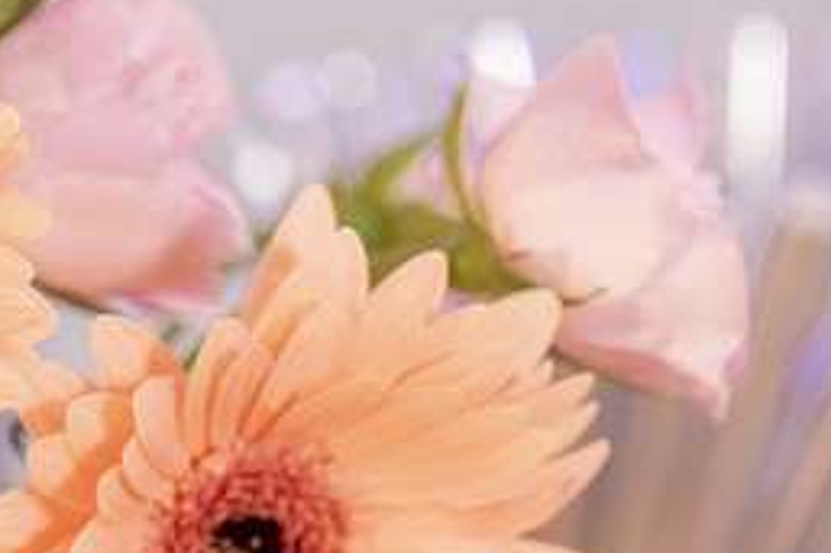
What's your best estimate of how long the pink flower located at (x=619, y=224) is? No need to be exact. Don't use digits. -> five centimetres
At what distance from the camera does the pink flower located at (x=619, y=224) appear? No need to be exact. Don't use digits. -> eighty-two centimetres
